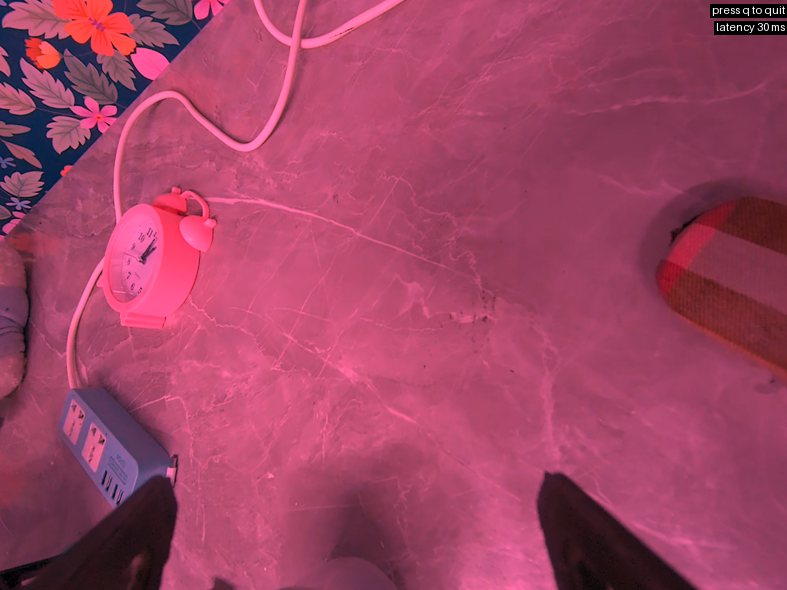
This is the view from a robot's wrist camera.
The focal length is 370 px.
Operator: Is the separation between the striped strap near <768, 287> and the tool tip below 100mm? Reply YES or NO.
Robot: NO.
